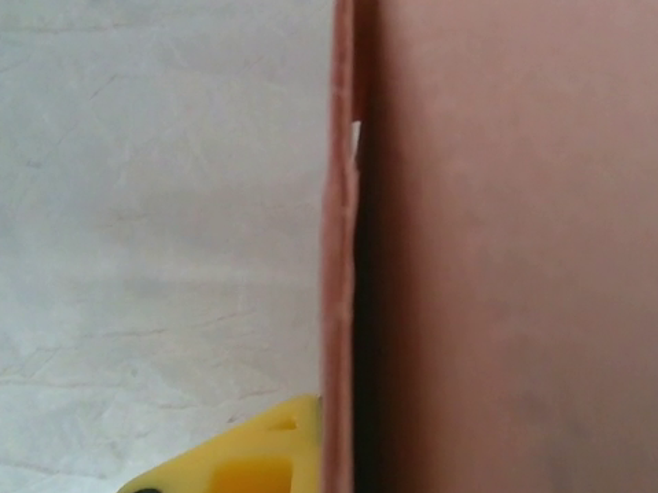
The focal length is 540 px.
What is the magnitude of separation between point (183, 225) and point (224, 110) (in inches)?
1.49

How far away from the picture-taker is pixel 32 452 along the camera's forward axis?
0.512 ft

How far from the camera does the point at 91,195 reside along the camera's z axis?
15.8 centimetres

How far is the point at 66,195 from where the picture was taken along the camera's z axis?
0.511 ft

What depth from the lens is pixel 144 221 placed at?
0.531 ft

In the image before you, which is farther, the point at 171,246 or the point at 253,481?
the point at 171,246

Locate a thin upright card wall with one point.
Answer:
(338, 239)

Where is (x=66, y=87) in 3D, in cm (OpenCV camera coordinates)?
(-7.5, -4.6, 15.5)

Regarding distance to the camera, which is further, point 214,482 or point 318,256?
point 318,256

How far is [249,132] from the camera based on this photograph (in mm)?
169

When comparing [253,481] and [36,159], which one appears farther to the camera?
[36,159]

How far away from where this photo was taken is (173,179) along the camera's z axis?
16.4 cm

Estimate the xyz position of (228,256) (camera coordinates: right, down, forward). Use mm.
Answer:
(-31, 3, 169)

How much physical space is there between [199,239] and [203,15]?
2.71 inches

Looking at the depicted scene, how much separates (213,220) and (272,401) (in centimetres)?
6.1

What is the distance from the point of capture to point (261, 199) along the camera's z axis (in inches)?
6.74

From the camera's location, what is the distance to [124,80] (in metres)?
0.159

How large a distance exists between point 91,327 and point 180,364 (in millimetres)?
28
